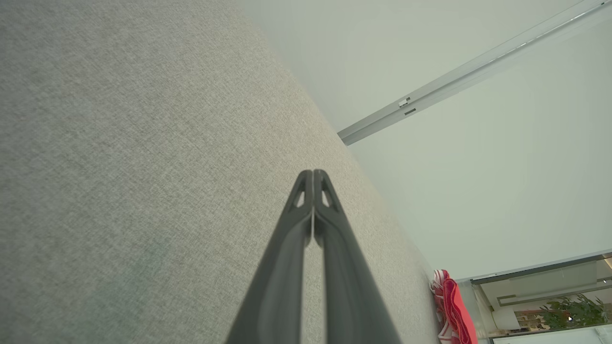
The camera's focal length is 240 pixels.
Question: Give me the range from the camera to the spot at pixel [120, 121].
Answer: 0.141 metres

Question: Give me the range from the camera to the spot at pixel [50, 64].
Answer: 0.122 metres

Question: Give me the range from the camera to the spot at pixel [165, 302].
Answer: 0.127 metres

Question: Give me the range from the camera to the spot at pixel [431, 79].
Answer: 0.619 metres

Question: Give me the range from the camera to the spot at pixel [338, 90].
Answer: 0.708 metres

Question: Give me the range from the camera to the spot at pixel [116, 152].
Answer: 0.133 metres

